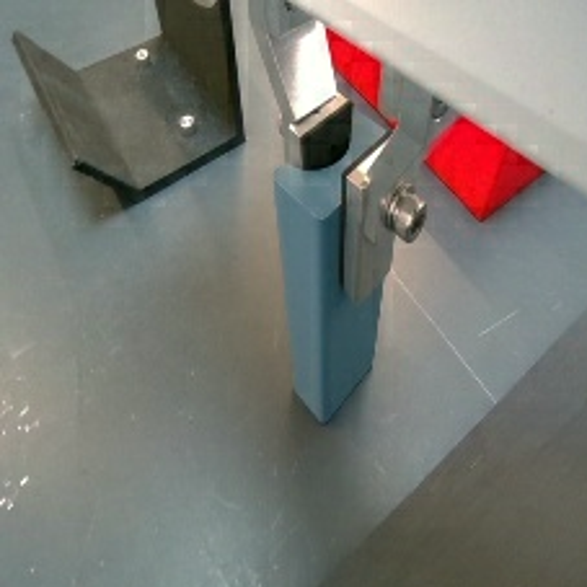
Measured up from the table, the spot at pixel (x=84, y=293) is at zero millimetres.
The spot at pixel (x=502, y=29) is one hundred fifty-three millimetres above the table.
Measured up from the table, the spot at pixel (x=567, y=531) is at fifty-five millimetres.
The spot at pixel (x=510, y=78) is one hundred forty-nine millimetres above the table.
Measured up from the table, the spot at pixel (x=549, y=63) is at one hundred fifty-three millimetres.
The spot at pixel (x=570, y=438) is forty millimetres above the table.
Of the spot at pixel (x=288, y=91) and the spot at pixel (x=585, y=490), the spot at pixel (x=585, y=490) is lower.
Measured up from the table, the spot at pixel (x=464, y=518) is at thirty millimetres.
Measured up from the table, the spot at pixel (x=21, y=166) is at zero millimetres.
